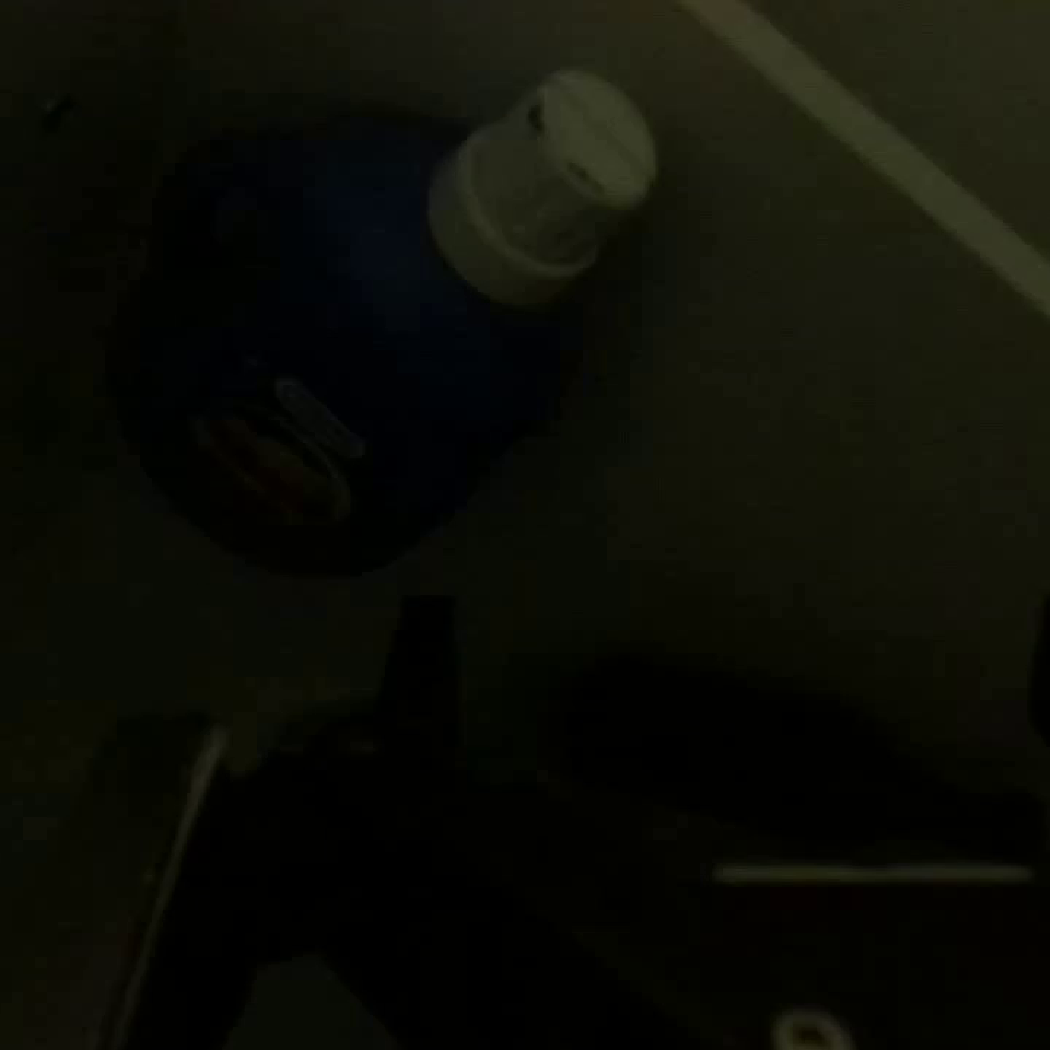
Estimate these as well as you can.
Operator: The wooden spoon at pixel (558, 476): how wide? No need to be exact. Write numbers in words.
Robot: No wooden spoon in view
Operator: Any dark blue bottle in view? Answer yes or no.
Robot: Yes
